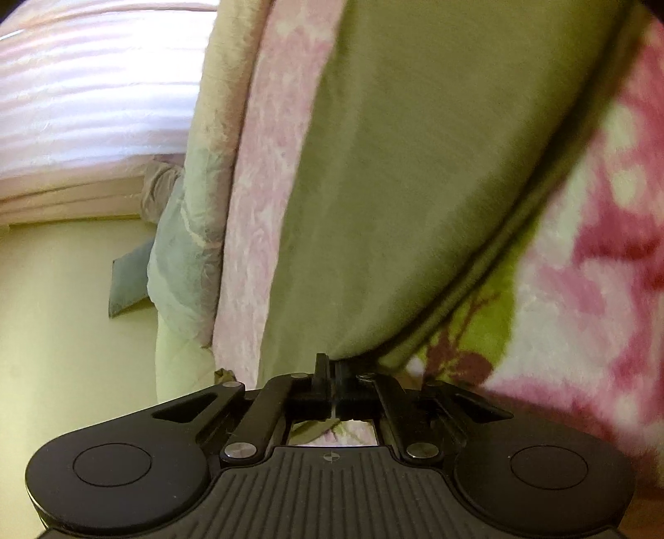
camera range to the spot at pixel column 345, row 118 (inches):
5.3
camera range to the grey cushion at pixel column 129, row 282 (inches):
52.2
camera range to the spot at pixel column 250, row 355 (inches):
20.3
